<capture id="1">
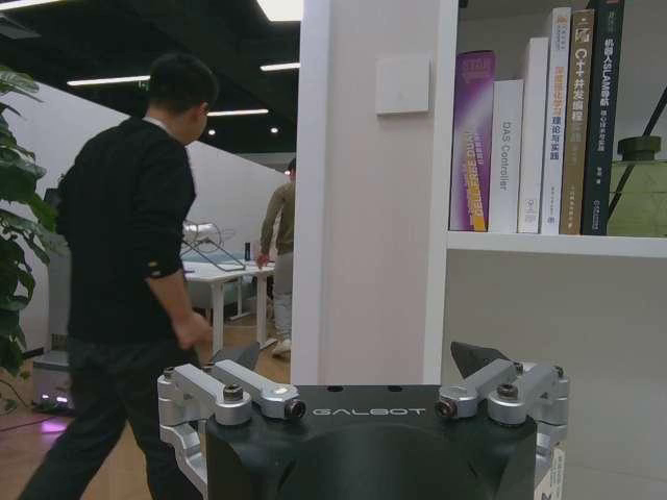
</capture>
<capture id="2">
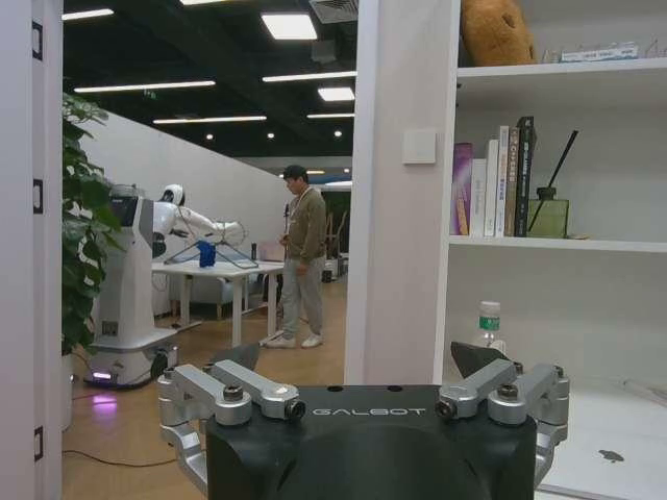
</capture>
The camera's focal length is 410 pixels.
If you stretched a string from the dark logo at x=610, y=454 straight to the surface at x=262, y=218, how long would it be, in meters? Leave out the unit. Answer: 6.083
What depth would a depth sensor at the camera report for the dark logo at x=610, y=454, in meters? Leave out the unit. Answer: 0.634
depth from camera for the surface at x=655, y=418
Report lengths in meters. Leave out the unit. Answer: 0.794
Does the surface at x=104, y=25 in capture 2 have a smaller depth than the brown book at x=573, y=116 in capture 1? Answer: No
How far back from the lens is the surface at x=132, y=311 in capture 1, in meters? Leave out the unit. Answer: 1.171
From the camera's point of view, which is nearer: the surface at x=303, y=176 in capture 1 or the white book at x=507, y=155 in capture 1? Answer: white book at x=507, y=155 in capture 1
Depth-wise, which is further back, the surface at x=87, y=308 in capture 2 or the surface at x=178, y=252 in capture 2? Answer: surface at x=178, y=252 in capture 2
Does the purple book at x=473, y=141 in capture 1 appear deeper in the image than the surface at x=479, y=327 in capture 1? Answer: No
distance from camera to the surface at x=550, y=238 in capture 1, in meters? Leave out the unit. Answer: 0.391
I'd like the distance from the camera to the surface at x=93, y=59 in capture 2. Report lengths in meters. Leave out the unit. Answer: 6.378
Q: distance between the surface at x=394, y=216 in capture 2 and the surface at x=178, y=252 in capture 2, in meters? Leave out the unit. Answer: 3.389
